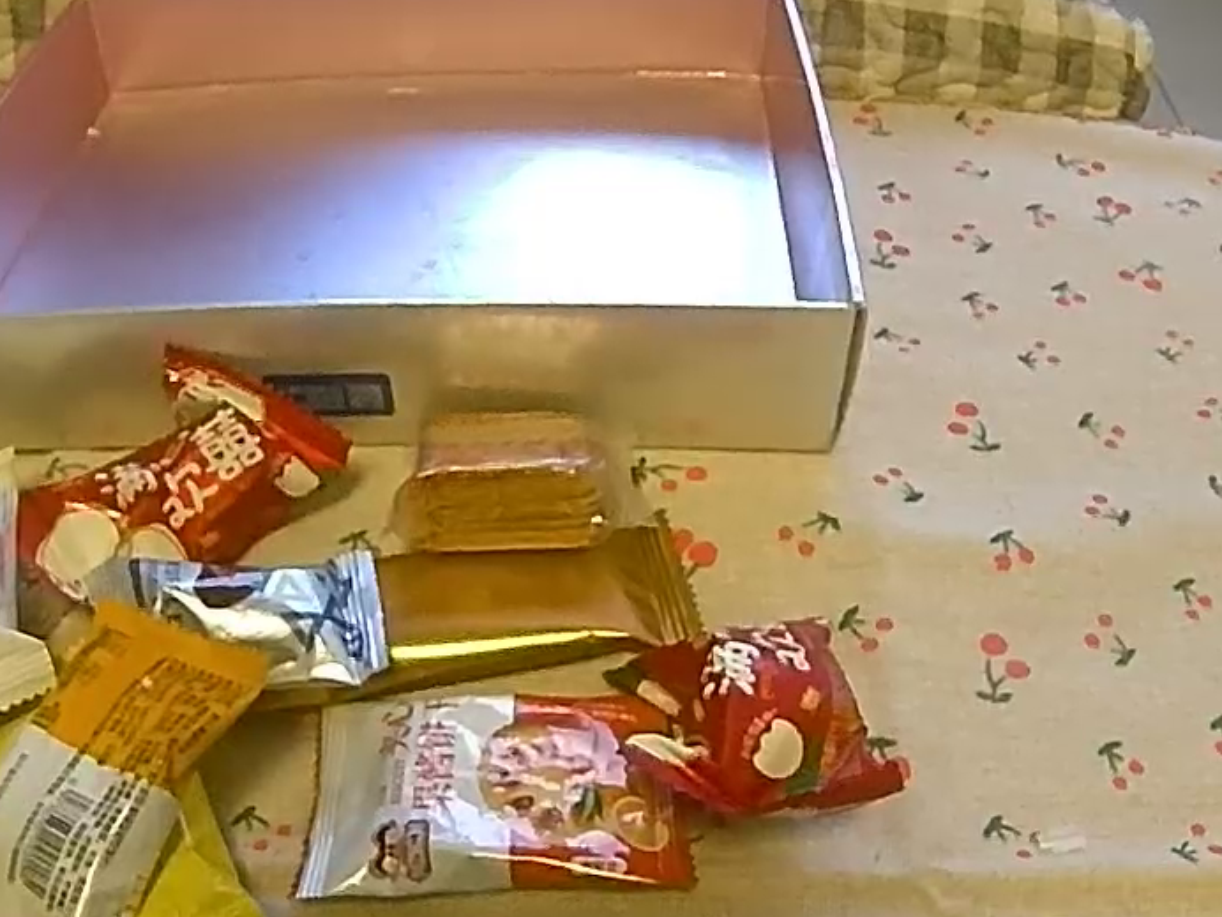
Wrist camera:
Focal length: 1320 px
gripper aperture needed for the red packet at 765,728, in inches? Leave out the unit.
1.7

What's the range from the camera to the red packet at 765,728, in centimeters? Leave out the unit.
23.1

